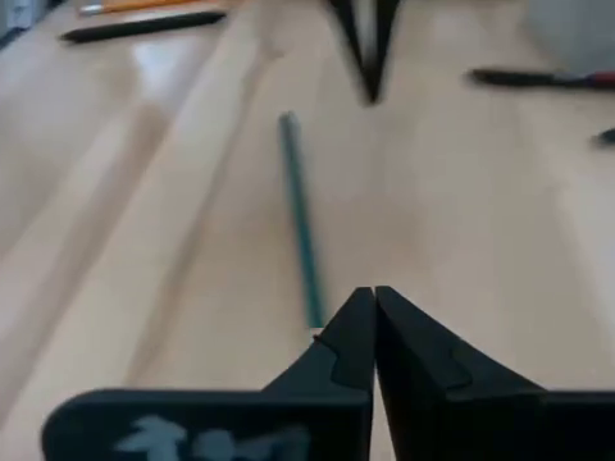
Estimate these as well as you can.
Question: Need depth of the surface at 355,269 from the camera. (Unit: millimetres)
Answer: 194

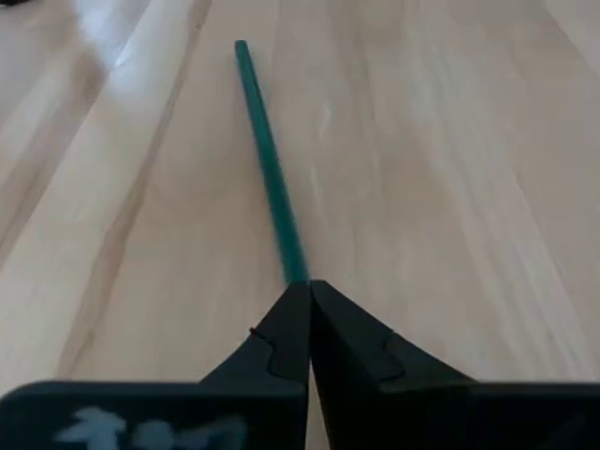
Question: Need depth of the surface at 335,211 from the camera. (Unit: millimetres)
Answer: 145

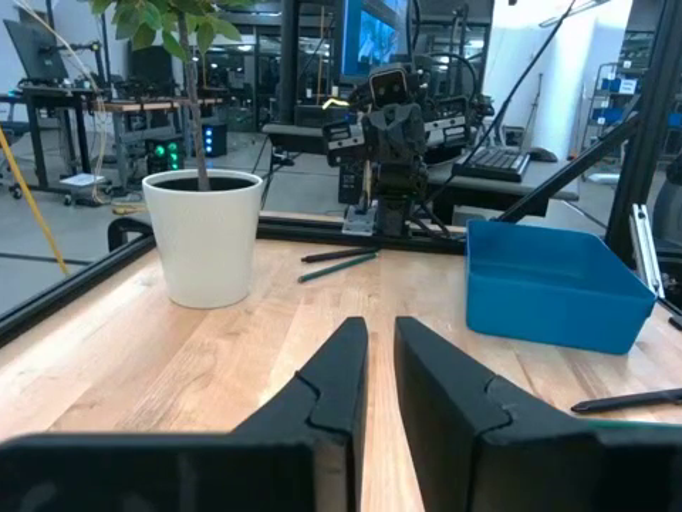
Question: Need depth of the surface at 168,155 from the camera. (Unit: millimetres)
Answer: 5081

